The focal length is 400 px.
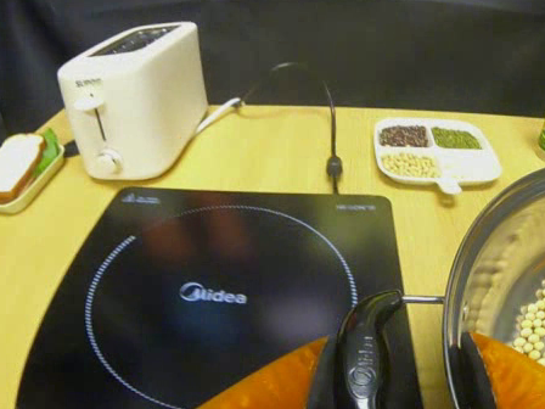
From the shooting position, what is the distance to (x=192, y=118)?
0.51 m

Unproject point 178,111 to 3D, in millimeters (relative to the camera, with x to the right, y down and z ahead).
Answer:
(-122, -123, 459)

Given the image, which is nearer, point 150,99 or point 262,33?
point 150,99

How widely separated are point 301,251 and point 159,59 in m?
0.28

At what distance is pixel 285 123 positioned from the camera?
0.54 m

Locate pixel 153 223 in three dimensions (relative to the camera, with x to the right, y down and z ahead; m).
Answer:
(-0.104, 0.019, 0.327)

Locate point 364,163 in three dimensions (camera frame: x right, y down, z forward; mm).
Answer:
(105, -53, 437)

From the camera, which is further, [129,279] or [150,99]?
[150,99]

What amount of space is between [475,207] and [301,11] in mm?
432

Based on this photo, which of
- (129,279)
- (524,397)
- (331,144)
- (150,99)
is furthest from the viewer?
(331,144)

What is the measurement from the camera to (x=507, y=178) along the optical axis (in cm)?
38.5

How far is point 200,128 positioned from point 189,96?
60 mm

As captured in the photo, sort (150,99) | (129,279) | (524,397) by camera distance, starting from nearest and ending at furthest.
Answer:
1. (524,397)
2. (129,279)
3. (150,99)

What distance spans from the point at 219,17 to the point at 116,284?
49.0 centimetres

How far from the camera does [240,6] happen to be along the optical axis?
54.8cm

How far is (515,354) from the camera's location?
103 millimetres

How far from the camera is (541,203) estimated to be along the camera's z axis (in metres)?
0.18

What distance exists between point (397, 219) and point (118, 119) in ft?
1.00

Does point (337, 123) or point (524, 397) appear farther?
point (337, 123)

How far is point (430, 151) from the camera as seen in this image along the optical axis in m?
0.41

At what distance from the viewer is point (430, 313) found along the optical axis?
0.25 metres

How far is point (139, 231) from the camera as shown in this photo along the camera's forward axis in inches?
12.52
